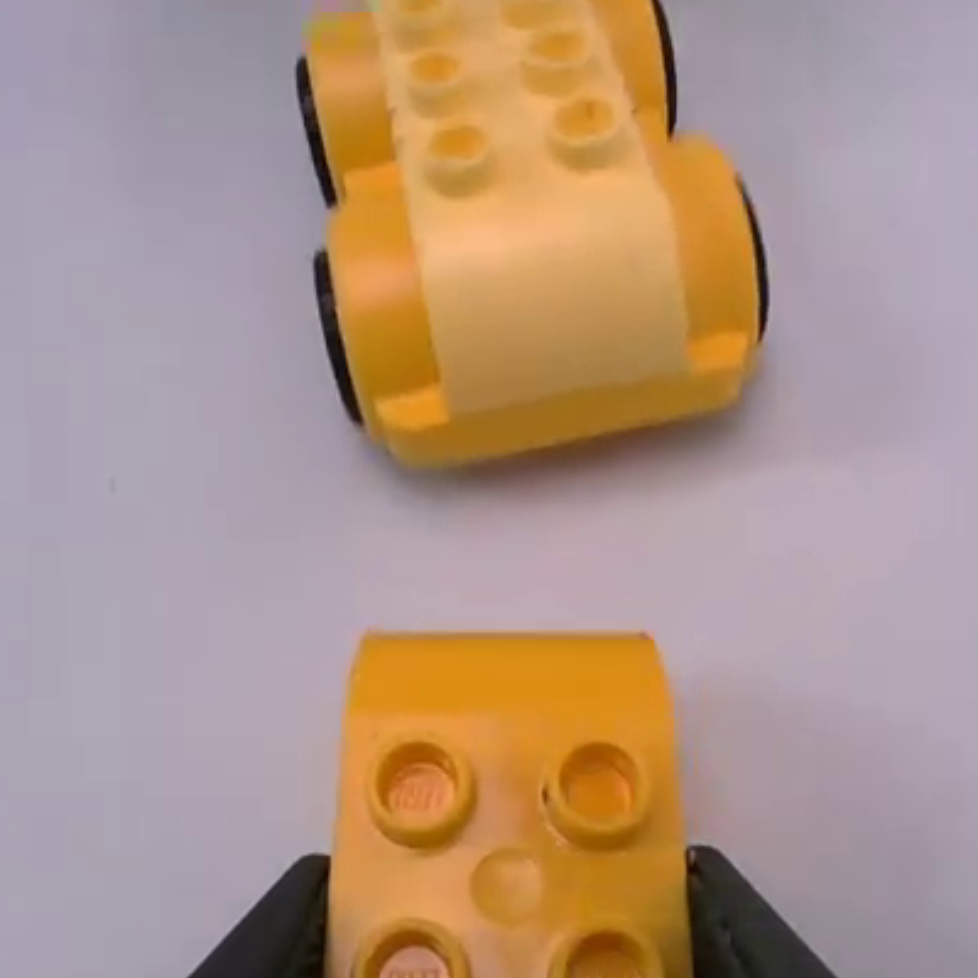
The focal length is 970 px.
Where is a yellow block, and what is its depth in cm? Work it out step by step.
Position in the image: (511, 969)
Edge pixels: (332, 882), (682, 882)
Span in pixels = 682 - 332 = 350 px
Actual span ≈ 3.1 cm
Distance from the camera = focal length * actual span / span in pixels = 970 * 3.1 / 350 = 8.6 cm
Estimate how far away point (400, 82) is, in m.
0.13
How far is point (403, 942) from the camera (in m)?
0.08
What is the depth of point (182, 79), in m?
0.20
